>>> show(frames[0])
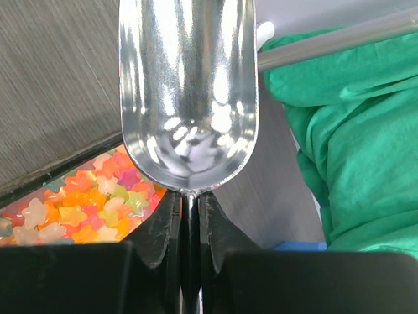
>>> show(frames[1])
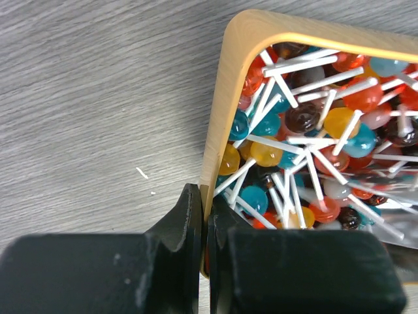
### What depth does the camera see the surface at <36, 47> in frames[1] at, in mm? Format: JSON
{"value_mm": 142}

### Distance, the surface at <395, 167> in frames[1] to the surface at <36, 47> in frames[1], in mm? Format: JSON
{"value_mm": 217}

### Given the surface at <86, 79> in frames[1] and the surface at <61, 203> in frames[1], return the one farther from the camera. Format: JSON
{"value": "surface at <61, 203> in frames[1]"}

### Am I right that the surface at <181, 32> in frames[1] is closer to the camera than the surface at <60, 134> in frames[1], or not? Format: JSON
{"value": true}

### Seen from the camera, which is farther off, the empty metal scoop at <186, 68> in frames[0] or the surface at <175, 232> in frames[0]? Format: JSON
{"value": "empty metal scoop at <186, 68> in frames[0]"}

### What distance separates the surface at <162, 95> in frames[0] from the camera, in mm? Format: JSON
{"value_mm": 143}

